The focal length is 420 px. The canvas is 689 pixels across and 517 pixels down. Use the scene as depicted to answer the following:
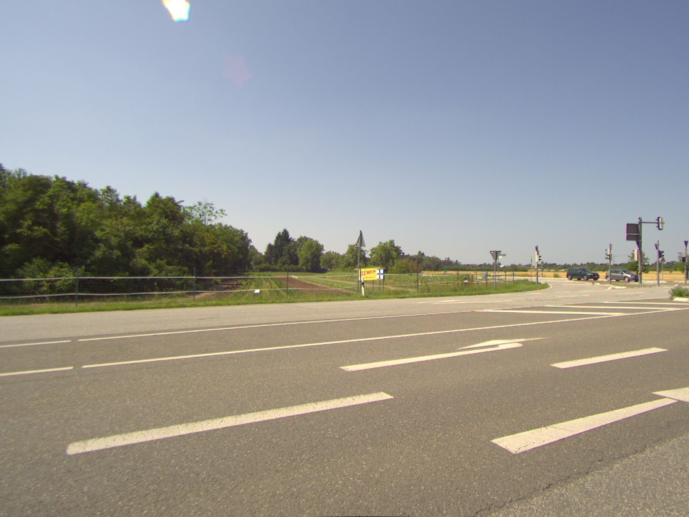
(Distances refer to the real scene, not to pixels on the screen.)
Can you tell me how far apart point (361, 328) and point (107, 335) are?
475 centimetres

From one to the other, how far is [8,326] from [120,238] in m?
35.1

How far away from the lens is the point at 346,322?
9.66 m

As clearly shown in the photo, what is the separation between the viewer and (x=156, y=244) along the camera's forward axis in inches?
1948

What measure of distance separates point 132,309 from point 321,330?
24.7ft

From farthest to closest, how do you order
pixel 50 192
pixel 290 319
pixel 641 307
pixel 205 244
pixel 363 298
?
pixel 205 244, pixel 50 192, pixel 363 298, pixel 641 307, pixel 290 319

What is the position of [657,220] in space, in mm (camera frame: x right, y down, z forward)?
(34075, -3931, 44261)

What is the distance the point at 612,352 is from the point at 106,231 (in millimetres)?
42023

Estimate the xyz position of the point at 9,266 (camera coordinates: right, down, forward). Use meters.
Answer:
(-27.56, 0.68, 36.70)

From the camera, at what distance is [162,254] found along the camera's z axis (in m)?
48.5

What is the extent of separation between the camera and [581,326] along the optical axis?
937cm

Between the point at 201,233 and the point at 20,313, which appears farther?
the point at 201,233

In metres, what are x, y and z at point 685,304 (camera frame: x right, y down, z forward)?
(12.17, 1.57, 14.41)

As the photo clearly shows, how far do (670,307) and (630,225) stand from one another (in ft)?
112

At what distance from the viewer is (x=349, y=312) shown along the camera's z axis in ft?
37.2

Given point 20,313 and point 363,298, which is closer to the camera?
point 20,313

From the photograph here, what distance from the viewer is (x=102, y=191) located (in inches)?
1838

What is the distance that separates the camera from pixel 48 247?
38884 mm

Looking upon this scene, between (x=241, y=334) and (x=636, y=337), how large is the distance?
305 inches

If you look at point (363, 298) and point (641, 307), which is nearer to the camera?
point (641, 307)

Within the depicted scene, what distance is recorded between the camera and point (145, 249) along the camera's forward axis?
148 ft

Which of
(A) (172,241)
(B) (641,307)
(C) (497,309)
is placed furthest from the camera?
(A) (172,241)

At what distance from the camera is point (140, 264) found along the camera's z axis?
1599 inches
